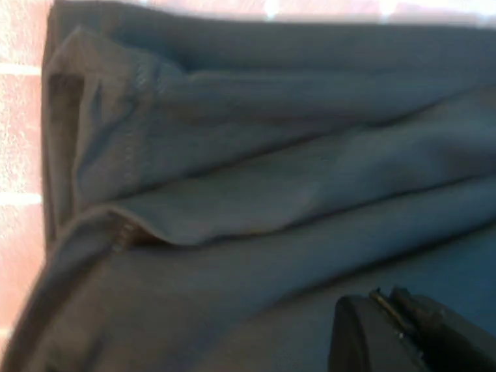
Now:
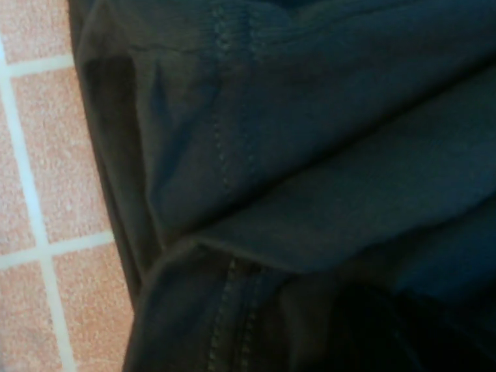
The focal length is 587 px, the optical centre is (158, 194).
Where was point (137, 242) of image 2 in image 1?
[59, 201]
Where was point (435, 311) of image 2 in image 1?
on the gripper
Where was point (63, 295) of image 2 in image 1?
out of view
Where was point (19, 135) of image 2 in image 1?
out of view
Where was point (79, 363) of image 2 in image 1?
out of view
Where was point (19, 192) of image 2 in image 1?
out of view
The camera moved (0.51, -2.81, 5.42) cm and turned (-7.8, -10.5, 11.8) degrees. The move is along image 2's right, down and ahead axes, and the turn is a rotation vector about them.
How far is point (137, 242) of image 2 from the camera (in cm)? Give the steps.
Match in image 1: (59, 201)
Lens distortion: small
Corrected for the turn = (59, 201) rotated by (7.8, 10.5, -11.8) degrees = (162, 131)
Disparity in y = 131 - 242 = -111 px
Pixels from centre = 131 - 194 = -63 px
Depth = (focal length * move down - pixels from centre * move ahead) / disparity = (587 * (-2.81) - (-63) * 5.42) / (-111) = (-1649.47 - (-341.46)) / (-111) = -1308.01 / (-111) = 11.8 cm
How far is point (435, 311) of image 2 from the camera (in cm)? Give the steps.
Match in image 1: it moves with the camera, so can't triangulate
Estimated depth ~ 10.6 cm
